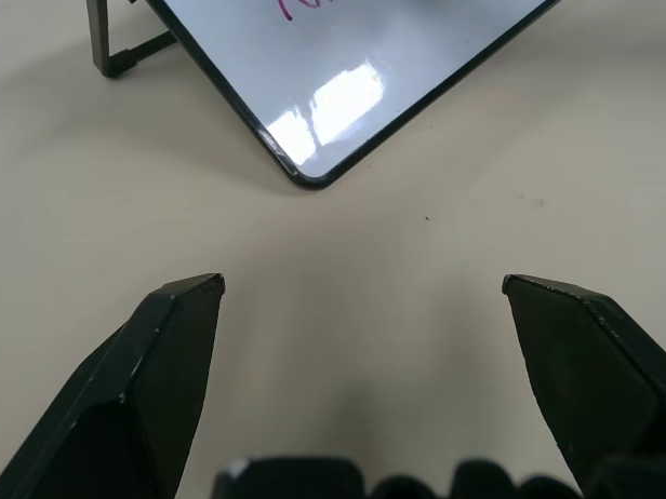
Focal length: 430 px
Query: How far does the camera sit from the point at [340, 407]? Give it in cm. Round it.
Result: 12 centimetres
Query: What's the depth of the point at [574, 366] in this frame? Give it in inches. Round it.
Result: 3 inches
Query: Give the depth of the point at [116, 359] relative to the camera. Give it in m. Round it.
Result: 0.06 metres
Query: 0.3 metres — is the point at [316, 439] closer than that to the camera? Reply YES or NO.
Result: YES
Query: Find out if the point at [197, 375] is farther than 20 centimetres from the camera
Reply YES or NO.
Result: NO
